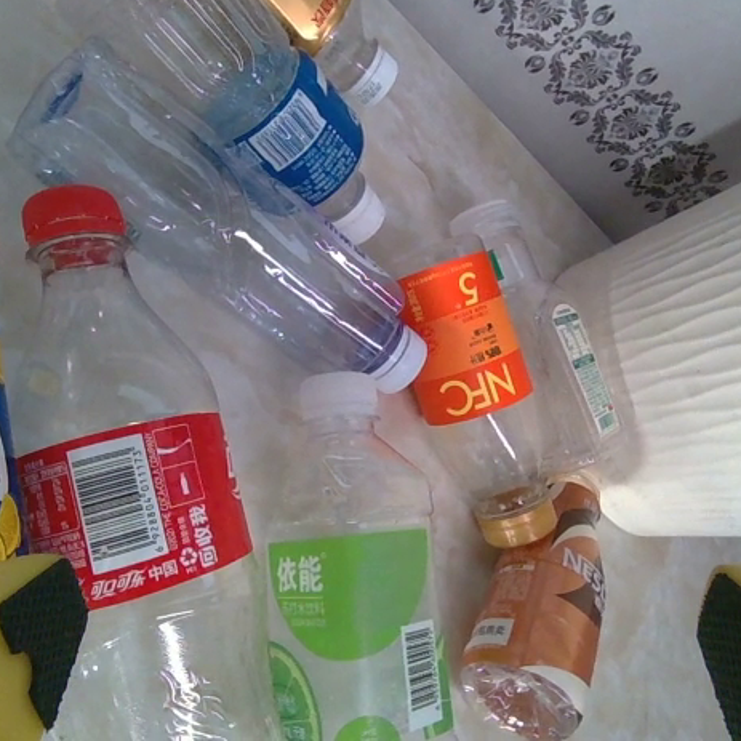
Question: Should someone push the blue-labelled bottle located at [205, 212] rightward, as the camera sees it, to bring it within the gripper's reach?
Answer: yes

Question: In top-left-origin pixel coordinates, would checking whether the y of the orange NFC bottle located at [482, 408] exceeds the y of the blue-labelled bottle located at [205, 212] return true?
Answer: yes

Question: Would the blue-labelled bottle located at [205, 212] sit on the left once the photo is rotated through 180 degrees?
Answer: no

